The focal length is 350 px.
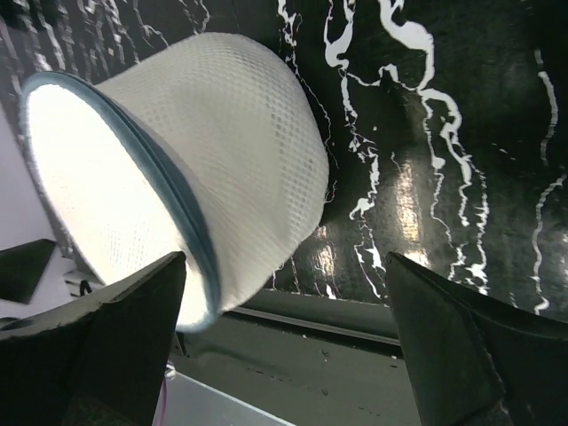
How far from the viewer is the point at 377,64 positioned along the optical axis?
20.2cm

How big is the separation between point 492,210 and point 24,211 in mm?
761

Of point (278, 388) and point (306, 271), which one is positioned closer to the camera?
point (306, 271)

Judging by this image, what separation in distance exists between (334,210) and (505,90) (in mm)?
127

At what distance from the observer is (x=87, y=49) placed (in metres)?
0.382

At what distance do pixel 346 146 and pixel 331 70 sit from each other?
4.9 cm

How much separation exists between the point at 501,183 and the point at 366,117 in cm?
8.5

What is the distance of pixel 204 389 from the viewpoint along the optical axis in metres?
0.477

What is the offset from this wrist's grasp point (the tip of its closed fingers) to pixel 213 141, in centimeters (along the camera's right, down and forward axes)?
(-3.4, -5.5, 1.7)

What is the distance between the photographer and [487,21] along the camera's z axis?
16.5 cm

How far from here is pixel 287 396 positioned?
0.362 m

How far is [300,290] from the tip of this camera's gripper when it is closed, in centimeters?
16.2

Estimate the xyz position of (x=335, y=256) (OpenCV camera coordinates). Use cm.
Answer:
(3.7, 3.1, 26.8)

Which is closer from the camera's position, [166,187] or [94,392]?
[94,392]

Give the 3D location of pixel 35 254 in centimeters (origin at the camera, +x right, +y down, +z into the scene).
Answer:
(-21.7, 3.2, 29.5)

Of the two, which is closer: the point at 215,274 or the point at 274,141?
the point at 215,274

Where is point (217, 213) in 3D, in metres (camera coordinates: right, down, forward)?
(-0.031, -0.001, 0.155)

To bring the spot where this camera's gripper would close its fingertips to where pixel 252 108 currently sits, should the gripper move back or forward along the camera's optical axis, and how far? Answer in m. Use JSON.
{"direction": "forward", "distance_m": 0.037}

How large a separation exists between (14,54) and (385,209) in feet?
1.918

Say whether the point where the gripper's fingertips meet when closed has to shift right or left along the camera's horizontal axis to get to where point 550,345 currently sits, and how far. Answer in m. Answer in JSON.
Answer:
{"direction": "right", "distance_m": 0.045}

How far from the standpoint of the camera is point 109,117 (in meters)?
0.138

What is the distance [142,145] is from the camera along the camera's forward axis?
13.6 cm

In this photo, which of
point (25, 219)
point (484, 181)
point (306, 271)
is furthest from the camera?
point (25, 219)

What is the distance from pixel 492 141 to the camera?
18.0cm

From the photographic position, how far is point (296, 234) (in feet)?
0.682

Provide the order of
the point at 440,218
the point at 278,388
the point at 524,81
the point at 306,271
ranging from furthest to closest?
the point at 278,388 > the point at 306,271 > the point at 440,218 > the point at 524,81

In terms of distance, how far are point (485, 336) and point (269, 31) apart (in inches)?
9.08
